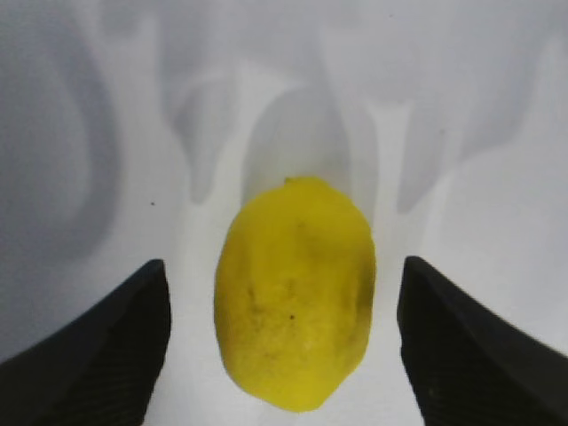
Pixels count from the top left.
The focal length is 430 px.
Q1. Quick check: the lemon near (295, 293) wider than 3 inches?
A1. No.

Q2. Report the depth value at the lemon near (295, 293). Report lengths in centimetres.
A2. About 10.7 centimetres.

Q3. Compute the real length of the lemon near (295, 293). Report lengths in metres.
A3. About 0.065 metres.

